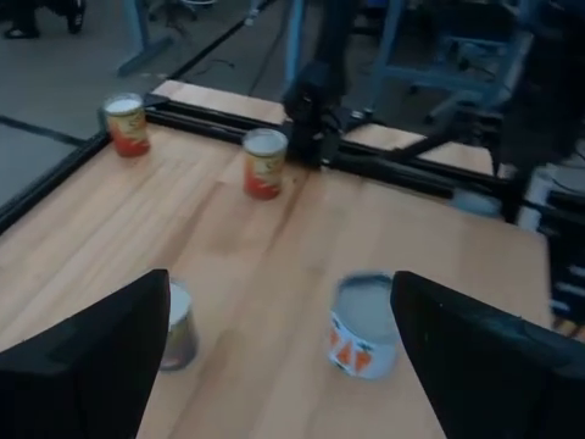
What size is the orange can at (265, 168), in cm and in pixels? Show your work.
Physical span: about 11.7 cm
Edges: (265, 128), (265, 199)
Span in the image = 199 - 128 = 71 px
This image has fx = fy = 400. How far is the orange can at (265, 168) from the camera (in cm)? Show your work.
Distance = focal length * physical span / span in the image = 400 * 11.7 / 71 = 65.9 cm
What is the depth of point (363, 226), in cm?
43.2
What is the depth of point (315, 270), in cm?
57.6
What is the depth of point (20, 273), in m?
0.56
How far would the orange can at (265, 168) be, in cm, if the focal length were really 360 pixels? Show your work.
Distance = focal length * physical span / span in the image = 360 * 11.7 / 71 = 59.3 cm
